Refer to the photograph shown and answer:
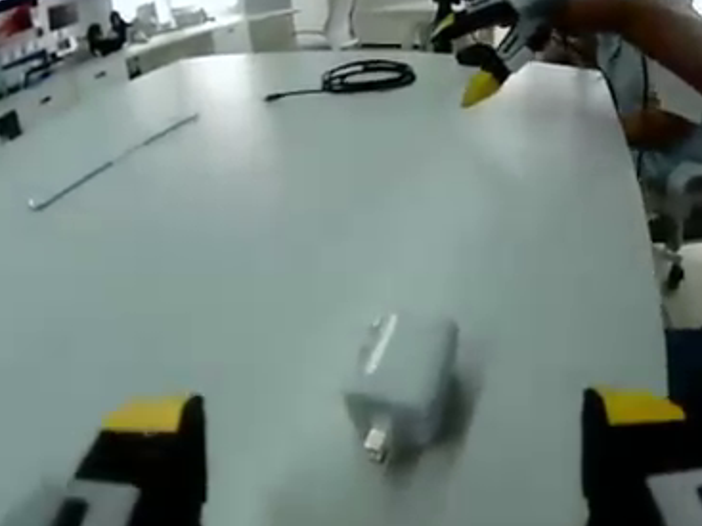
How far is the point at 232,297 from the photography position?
9.33 inches

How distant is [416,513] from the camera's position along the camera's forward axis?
0.131 meters

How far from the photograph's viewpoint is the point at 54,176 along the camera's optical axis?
0.443 metres

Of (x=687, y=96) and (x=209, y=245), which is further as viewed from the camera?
(x=687, y=96)

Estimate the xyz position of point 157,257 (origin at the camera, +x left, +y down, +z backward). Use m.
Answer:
(0.144, -0.001, -0.278)

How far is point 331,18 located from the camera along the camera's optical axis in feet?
9.336

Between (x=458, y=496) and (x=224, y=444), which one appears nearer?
(x=458, y=496)

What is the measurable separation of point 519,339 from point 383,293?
0.079m

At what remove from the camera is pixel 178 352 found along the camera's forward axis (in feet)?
0.676

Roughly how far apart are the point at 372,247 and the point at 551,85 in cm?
47.9

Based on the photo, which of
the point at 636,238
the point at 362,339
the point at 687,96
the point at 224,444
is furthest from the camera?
the point at 687,96

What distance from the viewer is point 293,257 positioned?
26.1 cm

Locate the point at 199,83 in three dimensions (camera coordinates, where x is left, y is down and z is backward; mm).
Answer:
(324, -363, -743)

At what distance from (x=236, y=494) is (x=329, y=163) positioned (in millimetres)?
293

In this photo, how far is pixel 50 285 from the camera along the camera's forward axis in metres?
0.261

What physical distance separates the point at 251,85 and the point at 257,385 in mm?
622

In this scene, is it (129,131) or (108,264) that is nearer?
(108,264)

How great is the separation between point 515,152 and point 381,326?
26.9cm

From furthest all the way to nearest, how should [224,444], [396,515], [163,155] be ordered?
[163,155], [224,444], [396,515]

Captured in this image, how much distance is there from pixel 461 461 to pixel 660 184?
90.7 cm

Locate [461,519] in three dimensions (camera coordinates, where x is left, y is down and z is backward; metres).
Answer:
(-0.039, 0.098, -0.126)

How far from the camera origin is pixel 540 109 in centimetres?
43.6

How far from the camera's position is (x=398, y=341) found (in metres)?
0.154
